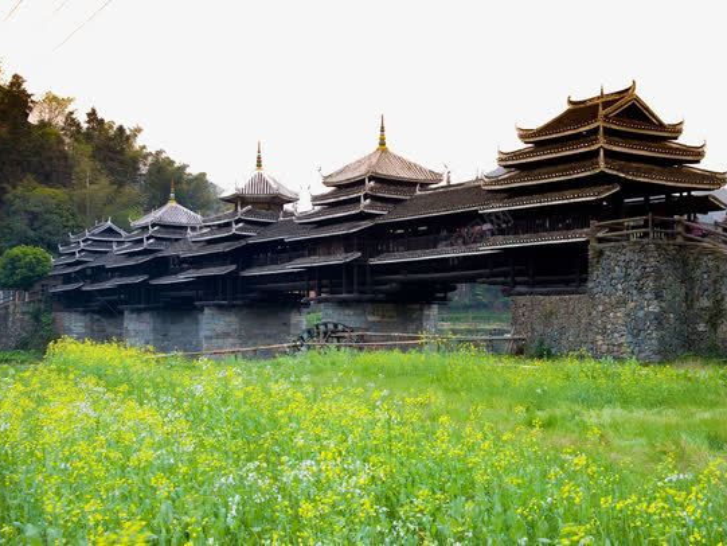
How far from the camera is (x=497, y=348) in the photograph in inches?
1541

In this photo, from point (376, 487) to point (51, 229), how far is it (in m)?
64.8

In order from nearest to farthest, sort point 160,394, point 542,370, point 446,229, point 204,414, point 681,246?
point 204,414
point 160,394
point 542,370
point 681,246
point 446,229

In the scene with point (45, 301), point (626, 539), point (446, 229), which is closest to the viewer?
point (626, 539)

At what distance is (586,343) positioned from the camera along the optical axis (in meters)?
20.4

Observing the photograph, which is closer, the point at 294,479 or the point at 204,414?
the point at 294,479

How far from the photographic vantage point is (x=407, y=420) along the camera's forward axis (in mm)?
8147

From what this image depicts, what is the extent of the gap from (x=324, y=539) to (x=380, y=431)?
8.76ft

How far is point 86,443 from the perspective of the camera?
266 inches

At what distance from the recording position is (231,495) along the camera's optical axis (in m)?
5.64

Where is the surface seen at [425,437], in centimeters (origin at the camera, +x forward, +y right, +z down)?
(758, 63, 168)

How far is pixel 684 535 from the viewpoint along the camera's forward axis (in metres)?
4.42

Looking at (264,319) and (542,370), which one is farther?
(264,319)

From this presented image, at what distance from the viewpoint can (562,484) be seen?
5668mm

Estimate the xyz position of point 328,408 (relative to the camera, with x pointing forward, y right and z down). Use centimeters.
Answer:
(852, -40, 155)

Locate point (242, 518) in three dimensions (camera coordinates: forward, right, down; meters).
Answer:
(5.46, -0.89, 1.80)

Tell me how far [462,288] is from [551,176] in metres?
47.7

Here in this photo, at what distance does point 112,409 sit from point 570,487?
6075 millimetres

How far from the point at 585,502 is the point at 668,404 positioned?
6.97 m

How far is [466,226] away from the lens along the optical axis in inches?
1080

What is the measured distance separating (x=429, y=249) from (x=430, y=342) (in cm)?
893

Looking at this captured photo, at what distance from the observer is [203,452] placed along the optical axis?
6.97 metres

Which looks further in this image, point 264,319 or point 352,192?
point 264,319
